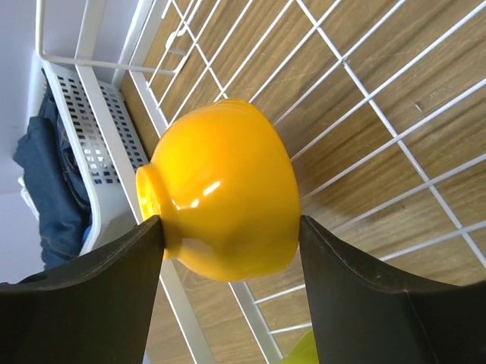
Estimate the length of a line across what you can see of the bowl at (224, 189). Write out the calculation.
True size ≈ 9.1 cm
Opposite edges: (193, 111), (244, 279)
Size in pixels = √((244 − 193)² + (279 − 111)²) = 176 px
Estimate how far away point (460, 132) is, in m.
0.17
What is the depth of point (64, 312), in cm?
6.7
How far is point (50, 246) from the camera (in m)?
0.38
